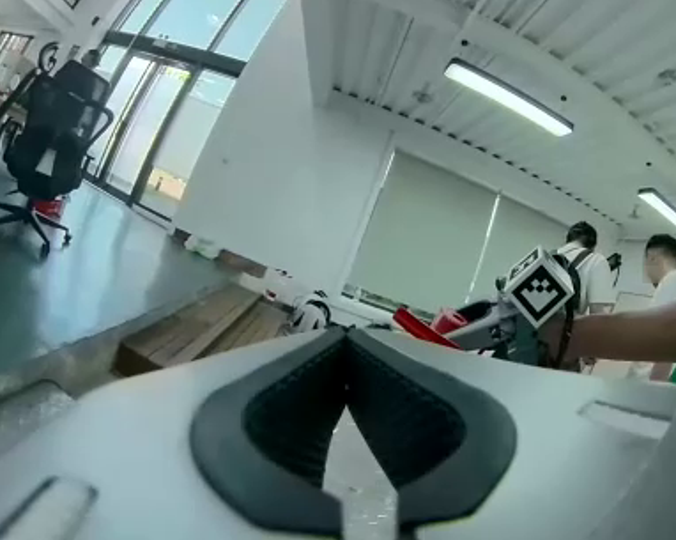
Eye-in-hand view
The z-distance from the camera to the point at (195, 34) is 10.0 feet.
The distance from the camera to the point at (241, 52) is 10.3 feet.
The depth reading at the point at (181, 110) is 10.7 feet.
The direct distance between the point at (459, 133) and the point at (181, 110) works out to 13.2 feet.
